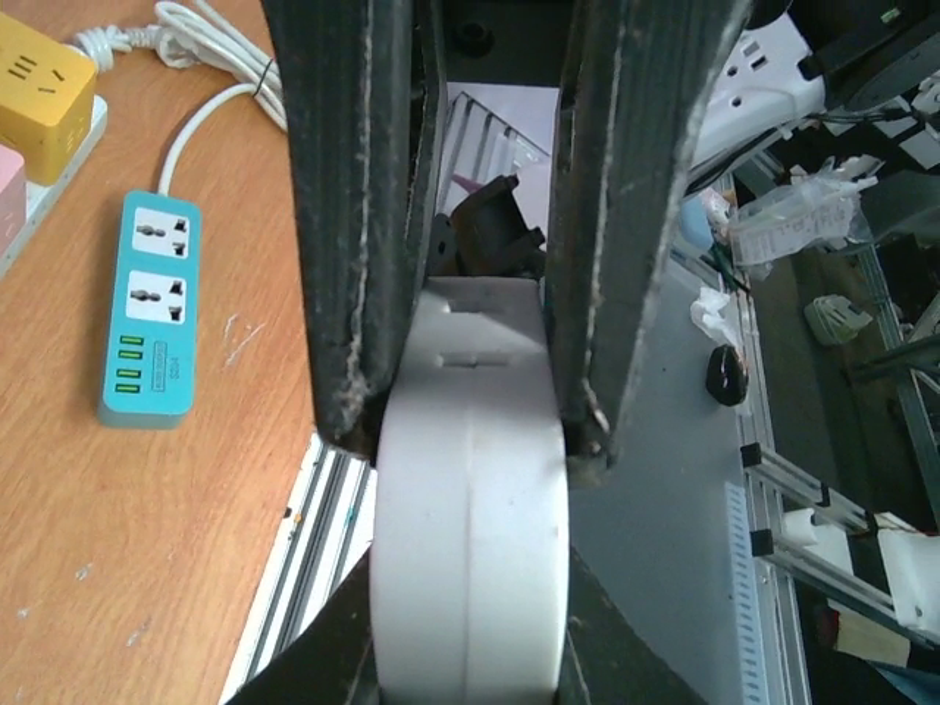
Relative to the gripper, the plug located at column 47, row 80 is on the left.
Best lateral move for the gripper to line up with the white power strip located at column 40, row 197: left.
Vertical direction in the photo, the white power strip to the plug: up.
